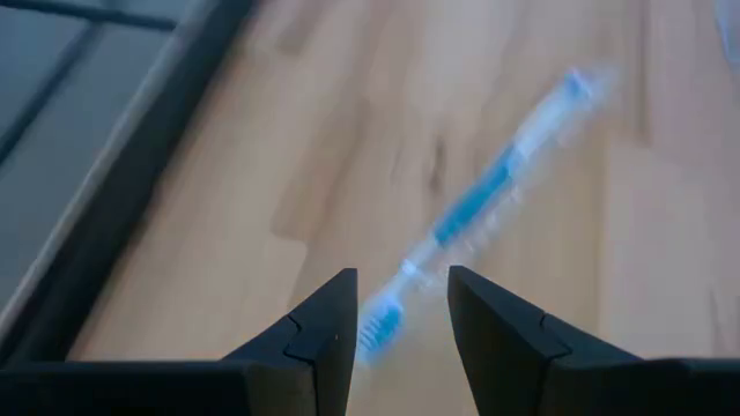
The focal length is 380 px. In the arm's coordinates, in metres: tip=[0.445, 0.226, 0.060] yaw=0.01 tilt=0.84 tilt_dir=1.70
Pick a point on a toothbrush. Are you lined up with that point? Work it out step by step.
Toothbrush: at (466, 225)
Spot straight below the gripper: (415, 320)
Error right in the image ≈ 0.027 m
Error up in the image ≈ 0.043 m
Image right, in the arm's axes = (cos(yaw), sin(yaw)) = (cos(0.01), sin(0.01)) = (1.000, 0.010)
Image up, in the arm's axes = (-sin(yaw), cos(yaw)) = (-0.010, 1.000)
Move = error right × image right + error up × image up = 0.027 × (1.000, 0.010) + 0.043 × (-0.010, 1.000) = (0.027, 0.043) m
Target = tip + move = (0.445, 0.226) + (0.027, 0.043) = (0.472, 0.269) m
Length of the move = √(0.027² + 0.043²) = 0.051 m
Lined up (within 0.02 m)? 0.051 ≥ 0.02, so no
